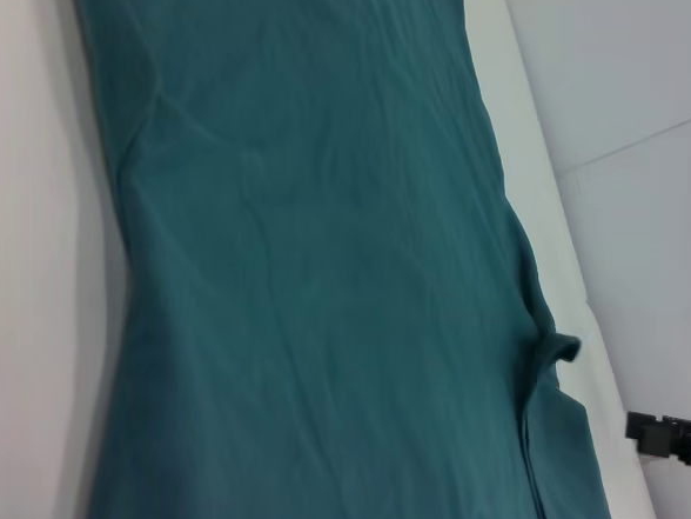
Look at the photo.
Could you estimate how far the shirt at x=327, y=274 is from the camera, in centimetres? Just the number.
34.2
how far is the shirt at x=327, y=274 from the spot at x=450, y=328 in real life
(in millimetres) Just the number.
140
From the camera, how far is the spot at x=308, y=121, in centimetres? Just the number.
38.2
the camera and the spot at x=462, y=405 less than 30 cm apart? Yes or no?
no
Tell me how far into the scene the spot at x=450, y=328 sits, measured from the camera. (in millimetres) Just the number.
454
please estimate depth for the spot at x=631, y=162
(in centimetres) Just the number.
93.1
